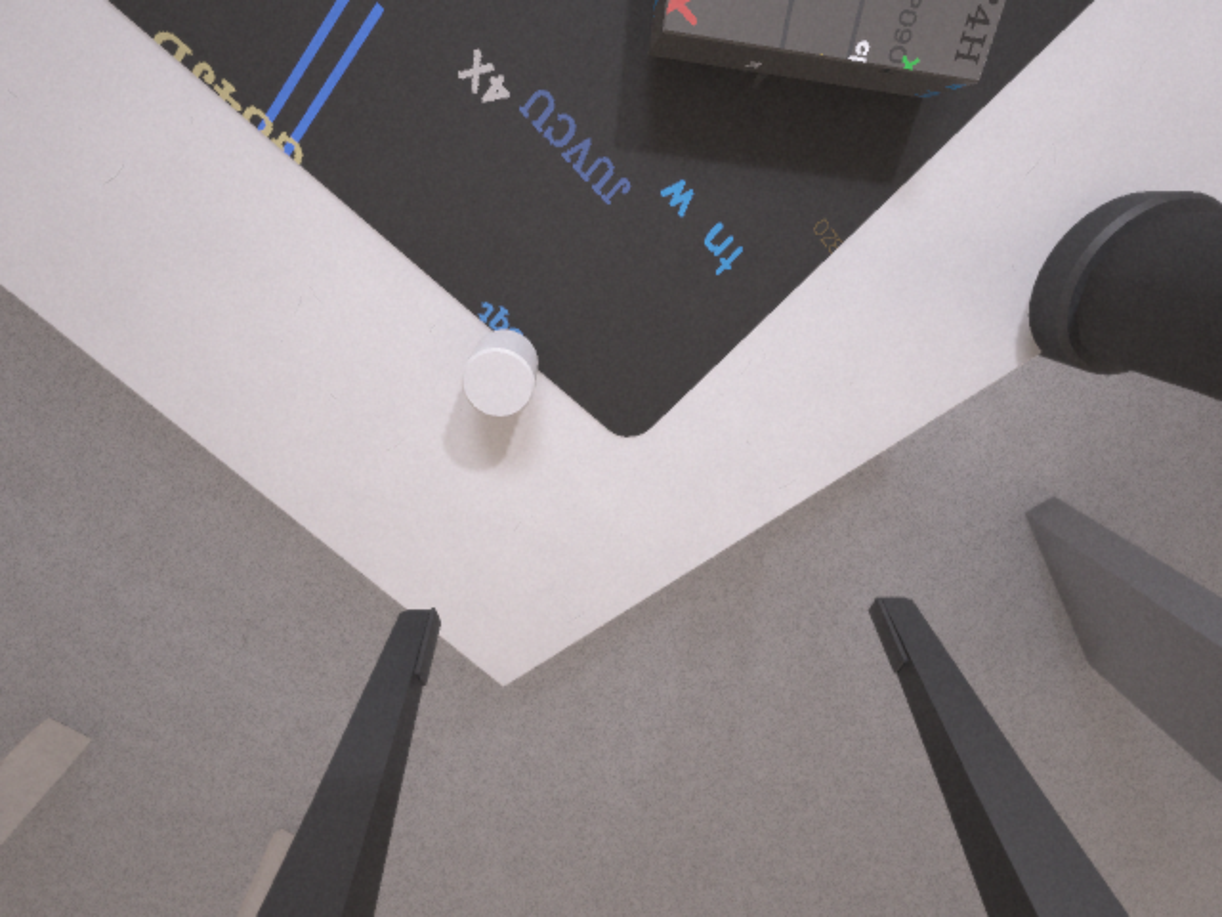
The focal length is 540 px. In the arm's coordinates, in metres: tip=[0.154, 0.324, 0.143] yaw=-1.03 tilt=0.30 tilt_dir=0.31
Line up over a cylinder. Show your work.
Cylinder: at (501, 375)
Spot straight below the gripper: (604, 384)
Error right in the image ≈ -0.049 m
Error up in the image ≈ 0.020 m
Image right, in the arm's axes = (cos(yaw), sin(yaw)) = (cos(-1.03), sin(-1.03)) = (0.515, -0.857)
Image up, in the arm's axes = (-sin(yaw), cos(yaw)) = (0.857, 0.515)
Move = error right × image right + error up × image up = -0.049 × (0.515, -0.857) + 0.020 × (0.857, 0.515) = (-0.008, 0.052) m
Target = tip + move = (0.154, 0.324) + (-0.008, 0.052) = (0.146, 0.376) m
Length of the move = √((-0.008)² + 0.052²) = 0.053 m
Lined up already (within 0.02 m)? 0.053 ≥ 0.02, so no
